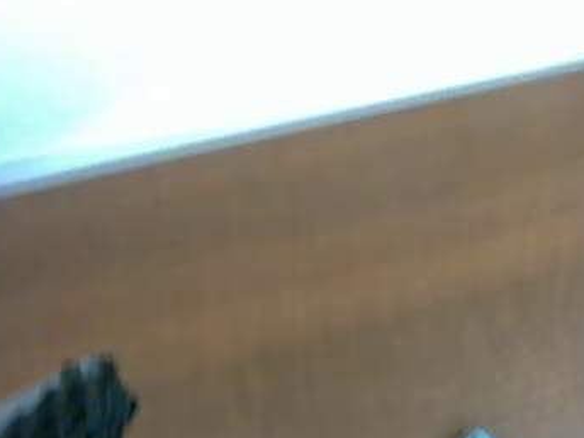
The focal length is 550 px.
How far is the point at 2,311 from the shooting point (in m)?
0.376

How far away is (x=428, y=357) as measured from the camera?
0.339 meters

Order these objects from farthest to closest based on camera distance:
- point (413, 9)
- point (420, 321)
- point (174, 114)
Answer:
point (174, 114) > point (420, 321) > point (413, 9)

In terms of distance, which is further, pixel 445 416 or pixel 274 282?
pixel 274 282

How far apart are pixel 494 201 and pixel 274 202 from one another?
0.491ft

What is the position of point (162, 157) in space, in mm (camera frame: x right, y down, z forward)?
(-86, -43, 395)

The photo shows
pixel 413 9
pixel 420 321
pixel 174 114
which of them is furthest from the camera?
pixel 174 114

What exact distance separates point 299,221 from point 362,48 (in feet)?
0.392

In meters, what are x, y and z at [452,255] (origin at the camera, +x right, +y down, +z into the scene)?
(0.106, 0.024, 0.354)

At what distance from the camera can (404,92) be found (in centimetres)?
38.5

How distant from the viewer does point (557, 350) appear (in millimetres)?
331

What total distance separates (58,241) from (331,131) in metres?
0.191

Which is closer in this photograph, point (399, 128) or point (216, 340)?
point (216, 340)

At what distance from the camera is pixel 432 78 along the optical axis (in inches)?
14.96

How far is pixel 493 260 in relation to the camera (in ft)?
1.149

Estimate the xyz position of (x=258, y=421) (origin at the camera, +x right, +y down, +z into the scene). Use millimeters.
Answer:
(-18, 120, 340)

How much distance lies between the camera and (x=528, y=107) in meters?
0.377

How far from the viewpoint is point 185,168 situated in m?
0.390

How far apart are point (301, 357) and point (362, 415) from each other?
0.050m

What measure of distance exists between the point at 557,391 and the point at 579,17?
250 millimetres

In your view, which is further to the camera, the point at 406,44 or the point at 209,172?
the point at 209,172

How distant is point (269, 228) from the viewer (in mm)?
372
